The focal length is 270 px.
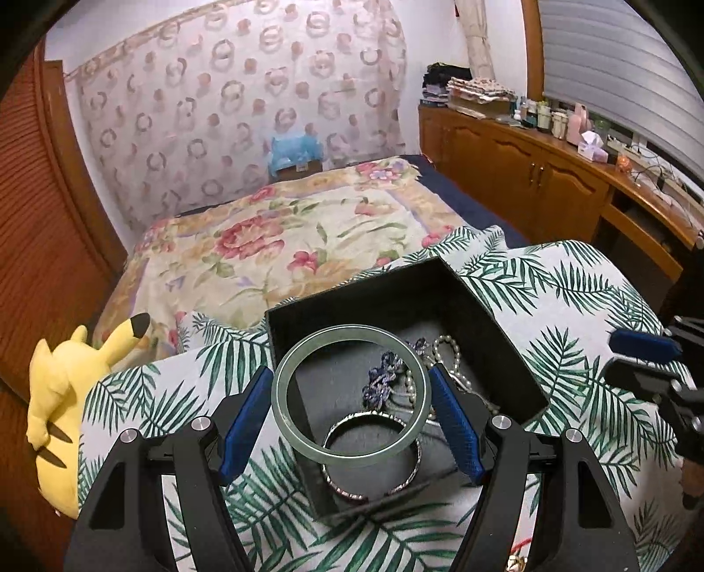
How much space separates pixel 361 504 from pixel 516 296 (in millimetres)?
221

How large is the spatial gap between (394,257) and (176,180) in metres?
1.705

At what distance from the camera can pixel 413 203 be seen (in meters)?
0.942

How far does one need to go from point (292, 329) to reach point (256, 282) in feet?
1.915

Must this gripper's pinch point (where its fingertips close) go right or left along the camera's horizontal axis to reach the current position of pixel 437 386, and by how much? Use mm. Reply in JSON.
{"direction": "right", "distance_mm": 36}

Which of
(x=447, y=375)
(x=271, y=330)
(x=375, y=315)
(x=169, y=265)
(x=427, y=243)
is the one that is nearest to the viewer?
(x=447, y=375)

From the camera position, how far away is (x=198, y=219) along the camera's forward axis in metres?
1.060

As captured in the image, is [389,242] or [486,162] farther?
[486,162]

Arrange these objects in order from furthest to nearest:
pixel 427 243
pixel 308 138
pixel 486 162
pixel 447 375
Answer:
1. pixel 308 138
2. pixel 486 162
3. pixel 427 243
4. pixel 447 375

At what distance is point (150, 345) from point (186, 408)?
552mm

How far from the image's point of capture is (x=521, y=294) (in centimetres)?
22.8

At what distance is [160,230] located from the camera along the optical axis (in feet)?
3.275

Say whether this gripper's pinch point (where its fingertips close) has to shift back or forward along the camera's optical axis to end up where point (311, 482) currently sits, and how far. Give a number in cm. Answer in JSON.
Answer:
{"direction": "back", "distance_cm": 2.5}

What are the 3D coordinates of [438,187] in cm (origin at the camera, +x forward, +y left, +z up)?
(103.3, -36.5, 47.4)

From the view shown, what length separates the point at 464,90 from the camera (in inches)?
44.56

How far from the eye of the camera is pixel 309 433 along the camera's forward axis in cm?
16.0

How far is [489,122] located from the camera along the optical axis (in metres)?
1.124

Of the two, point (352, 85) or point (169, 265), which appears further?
point (352, 85)

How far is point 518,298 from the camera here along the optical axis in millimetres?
225

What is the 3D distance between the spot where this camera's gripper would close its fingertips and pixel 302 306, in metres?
0.061

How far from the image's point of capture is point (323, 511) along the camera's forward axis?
96mm

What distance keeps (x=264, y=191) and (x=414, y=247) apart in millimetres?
796

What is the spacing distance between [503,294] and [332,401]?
18.2 cm

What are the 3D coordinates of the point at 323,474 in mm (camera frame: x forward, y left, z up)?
(136, 17, -104)

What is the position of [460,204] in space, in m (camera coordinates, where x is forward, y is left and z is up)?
(0.922, -0.412, 0.358)

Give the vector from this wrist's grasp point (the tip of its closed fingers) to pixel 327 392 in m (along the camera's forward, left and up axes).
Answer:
(0.056, 0.017, -0.032)
